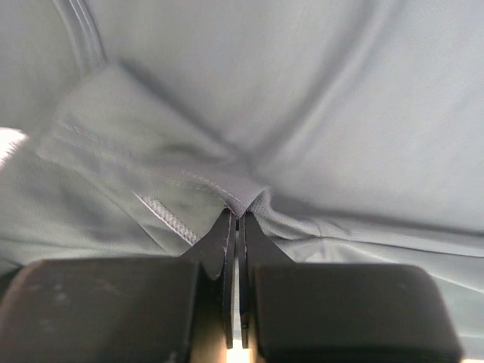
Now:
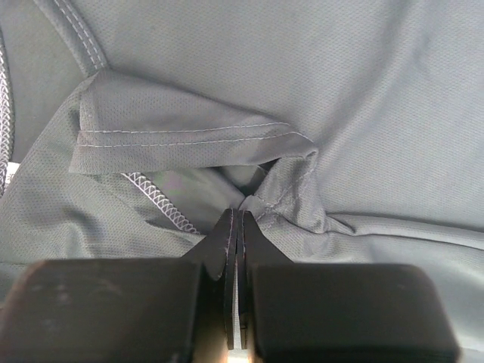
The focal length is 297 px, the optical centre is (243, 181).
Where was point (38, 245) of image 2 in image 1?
[20, 215]
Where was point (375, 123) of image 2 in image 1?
[358, 81]
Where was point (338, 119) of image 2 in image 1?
[322, 78]
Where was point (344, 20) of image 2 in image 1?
out of view
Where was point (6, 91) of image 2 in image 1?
out of view
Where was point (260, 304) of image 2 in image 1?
on the gripper
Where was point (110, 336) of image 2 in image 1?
on the gripper
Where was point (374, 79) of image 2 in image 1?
[356, 36]
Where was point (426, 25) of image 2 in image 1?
out of view
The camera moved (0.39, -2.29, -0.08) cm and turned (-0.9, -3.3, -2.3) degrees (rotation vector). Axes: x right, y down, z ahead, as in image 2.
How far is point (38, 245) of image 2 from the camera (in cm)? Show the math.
Match in image 1: (20, 215)
Lens distortion: small
Without the rotation = (20, 215) rotated by (0.9, 3.3, 2.3) degrees = (45, 201)
Disparity in y = 201 - 245 = -44 px
Pixels from centre = 201 - 181 = 20 px
Depth = (focal length · move down - pixels from centre · move ahead) / disparity = (297 · (-2.29) - 20 · (-0.08)) / (-44) = (-680.13 - (-1.6)) / (-44) = -678.53 / (-44) = 15.4 cm
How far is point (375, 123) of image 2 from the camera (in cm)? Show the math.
Match in image 1: (358, 81)
Lens distortion: small
Without the rotation = (358, 81) rotated by (0.9, 3.3, 2.3) degrees = (383, 78)
Disparity in y = 78 - 123 = -45 px
Pixels from centre = 78 - 181 = -103 px
Depth = (focal length · move down - pixels from centre · move ahead) / disparity = (297 · (-2.29) - (-103) · (-0.08)) / (-45) = (-680.13 - 8.24) / (-45) = -688.37 / (-45) = 15.3 cm
